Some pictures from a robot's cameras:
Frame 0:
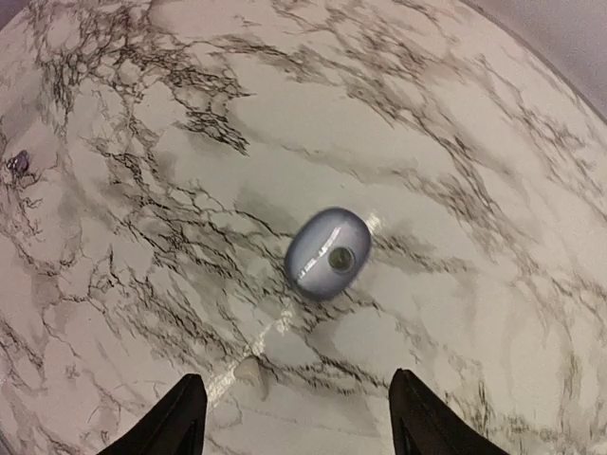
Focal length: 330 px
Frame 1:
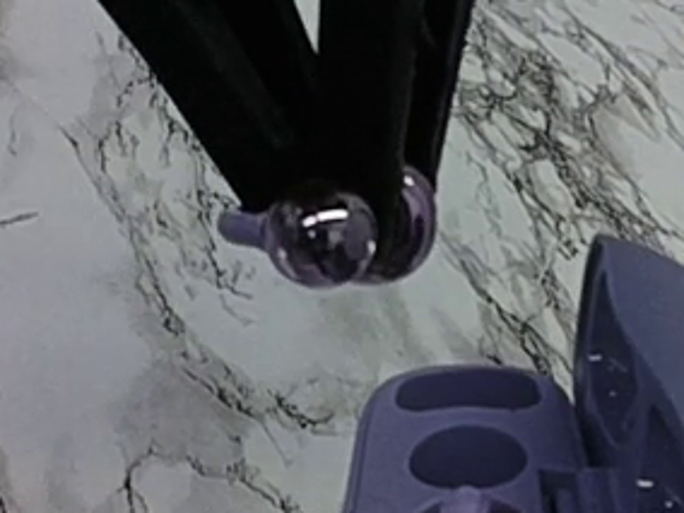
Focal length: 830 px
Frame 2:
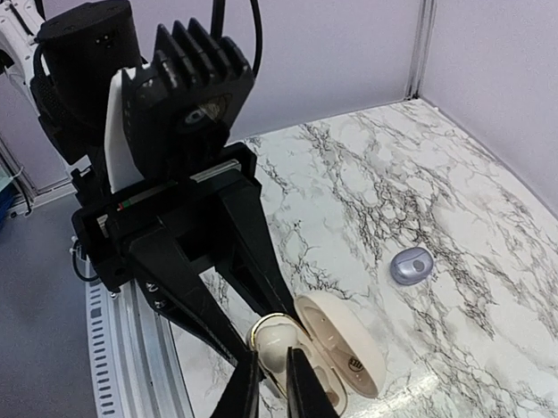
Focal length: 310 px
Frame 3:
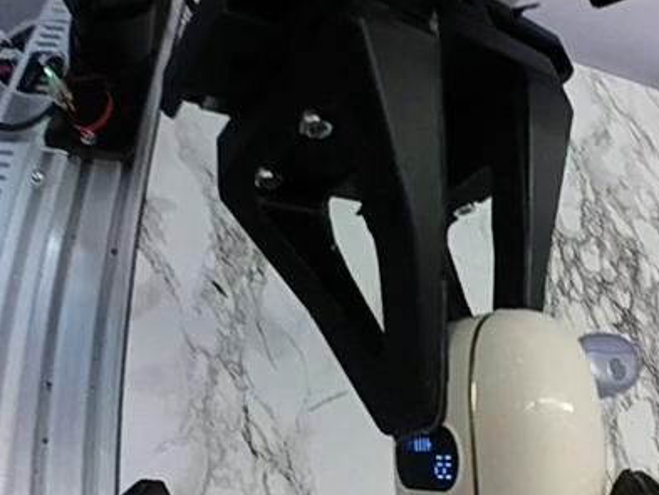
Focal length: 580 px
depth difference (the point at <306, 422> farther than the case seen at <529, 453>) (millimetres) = 243
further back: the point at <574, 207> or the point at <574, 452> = point at <574, 207>
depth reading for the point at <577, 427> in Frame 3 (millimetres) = 92
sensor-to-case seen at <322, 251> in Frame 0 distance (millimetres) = 204
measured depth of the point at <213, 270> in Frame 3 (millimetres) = 366
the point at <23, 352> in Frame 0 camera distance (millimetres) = 214
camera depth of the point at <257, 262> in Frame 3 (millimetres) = 379
